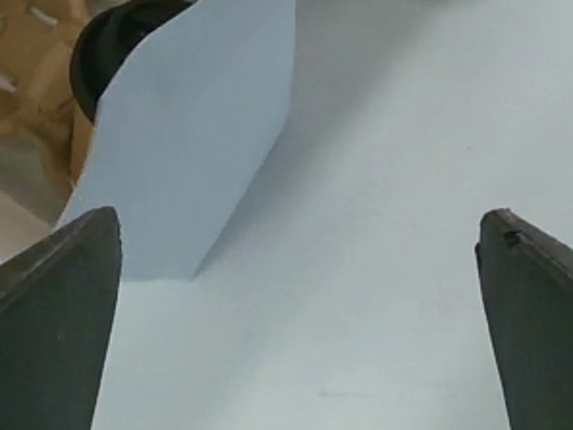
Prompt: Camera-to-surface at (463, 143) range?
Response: From the lens, the surface at (463, 143) is about 443 mm away.

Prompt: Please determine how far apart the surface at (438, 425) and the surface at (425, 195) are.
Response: As the crow flies, the surface at (438, 425) to the surface at (425, 195) is 127 mm.

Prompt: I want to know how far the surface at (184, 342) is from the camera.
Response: The distance between the lens and the surface at (184, 342) is 425 mm.

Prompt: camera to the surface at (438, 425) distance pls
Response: The surface at (438, 425) appears at a camera distance of 425 mm.

